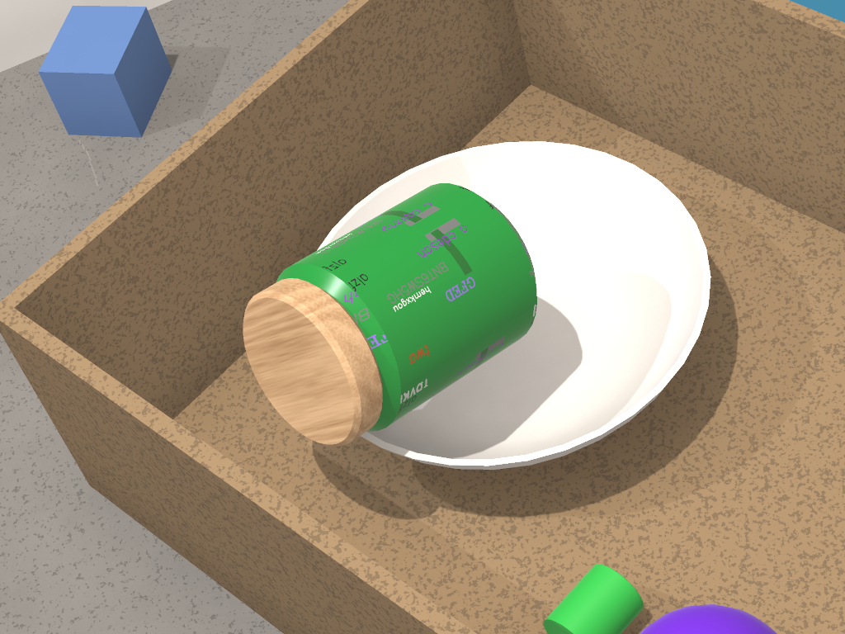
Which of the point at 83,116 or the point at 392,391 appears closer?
the point at 392,391

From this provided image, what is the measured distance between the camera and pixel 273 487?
0.79 m

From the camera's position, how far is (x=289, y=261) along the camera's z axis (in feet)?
2.74

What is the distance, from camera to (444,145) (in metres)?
0.88

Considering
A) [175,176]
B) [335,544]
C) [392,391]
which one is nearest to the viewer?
[335,544]

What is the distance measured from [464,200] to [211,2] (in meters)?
0.33

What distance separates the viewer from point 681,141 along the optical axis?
85.6 centimetres

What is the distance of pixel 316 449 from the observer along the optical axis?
79.7 centimetres

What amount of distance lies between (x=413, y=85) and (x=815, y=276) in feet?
0.66

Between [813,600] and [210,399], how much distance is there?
0.28 meters

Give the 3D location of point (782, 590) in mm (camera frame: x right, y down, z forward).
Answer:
(138, 105, 710)

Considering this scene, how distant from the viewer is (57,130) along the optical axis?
3.175 feet

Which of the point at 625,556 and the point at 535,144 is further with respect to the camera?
the point at 535,144

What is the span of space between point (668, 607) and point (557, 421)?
9.9 centimetres

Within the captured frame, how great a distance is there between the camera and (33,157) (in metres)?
0.96

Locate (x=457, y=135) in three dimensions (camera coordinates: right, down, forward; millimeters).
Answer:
(17, -87, 889)

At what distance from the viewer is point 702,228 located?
834mm
